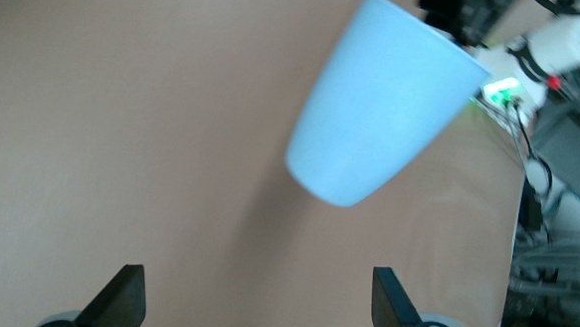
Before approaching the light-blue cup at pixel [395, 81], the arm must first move 9.5 centimeters to the right and 8.6 centimeters up.
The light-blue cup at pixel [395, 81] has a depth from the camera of 29.5 centimeters.
